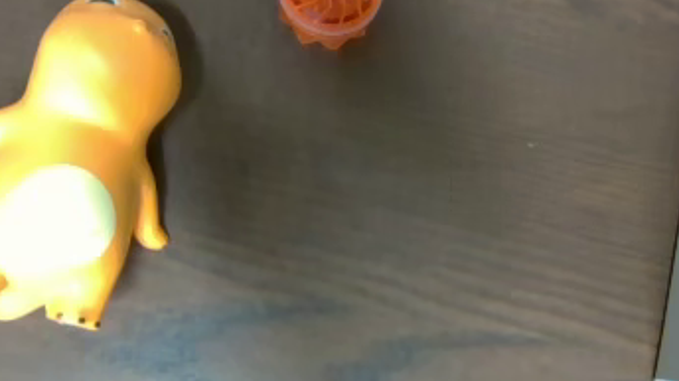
Tell me the distance between the camera and pixel (644, 190).
[a] 18.1 centimetres
[b] 9.6 centimetres
[c] 34.2 centimetres
=> [c]
What's the distance to pixel (344, 42) from the camera position?
[a] 32.8 centimetres
[b] 22.4 centimetres
[c] 47.9 centimetres
=> [a]
What's the camera's distance to pixel (383, 259)?
[a] 17.6 centimetres
[b] 9.8 centimetres
[c] 31.6 centimetres
[d] 56.5 centimetres
=> [c]
